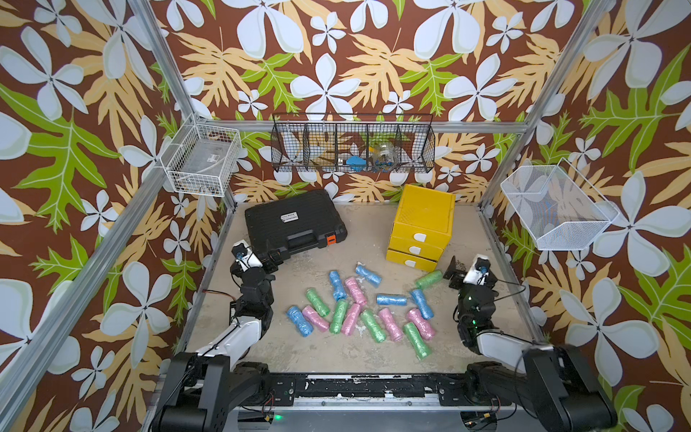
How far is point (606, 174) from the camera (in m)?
0.68
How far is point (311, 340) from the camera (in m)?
0.85
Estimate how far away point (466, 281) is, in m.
0.77
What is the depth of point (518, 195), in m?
1.03
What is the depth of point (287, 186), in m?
1.20
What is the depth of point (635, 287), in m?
0.60
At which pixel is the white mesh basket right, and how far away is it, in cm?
(559, 208), 83.0 cm
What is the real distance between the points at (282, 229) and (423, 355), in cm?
66.8
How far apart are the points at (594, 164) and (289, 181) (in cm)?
103.9
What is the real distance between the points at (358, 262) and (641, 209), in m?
0.78
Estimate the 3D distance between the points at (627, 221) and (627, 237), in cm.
3.8
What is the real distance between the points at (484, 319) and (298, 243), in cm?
67.3
